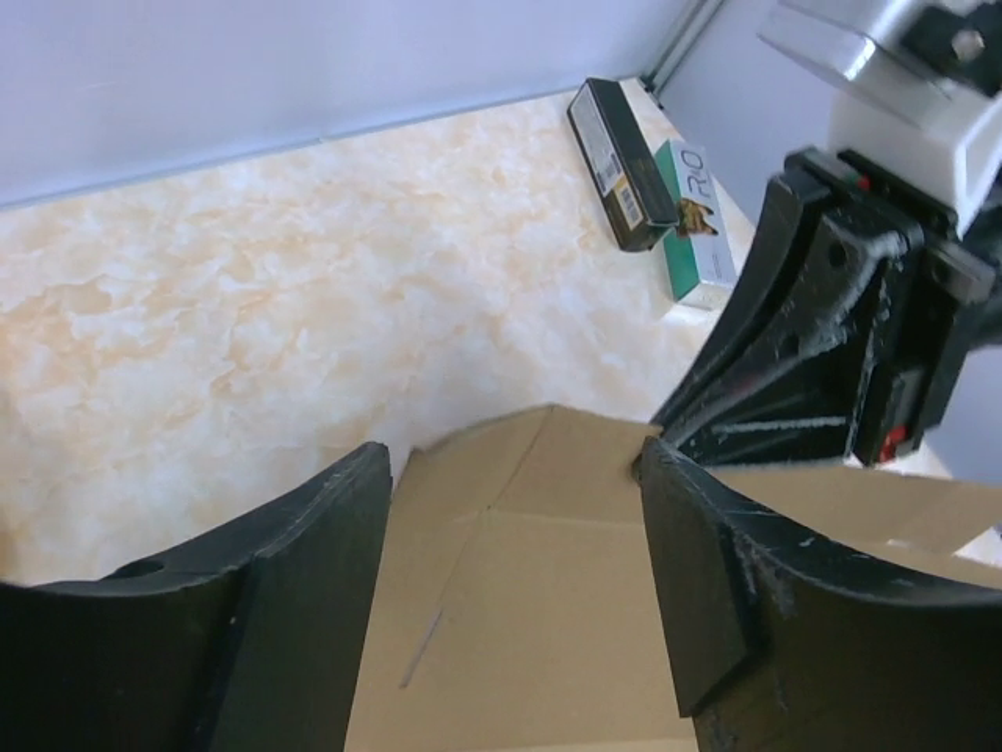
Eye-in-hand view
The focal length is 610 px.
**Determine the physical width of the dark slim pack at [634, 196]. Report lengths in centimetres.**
My estimate is 6.0 cm.

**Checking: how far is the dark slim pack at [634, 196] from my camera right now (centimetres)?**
Estimated at 58.5 cm.

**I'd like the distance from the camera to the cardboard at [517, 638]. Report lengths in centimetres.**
Maybe 29.4 cm.

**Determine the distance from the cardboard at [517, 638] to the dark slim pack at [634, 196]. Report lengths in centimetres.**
About 43.2 cm.

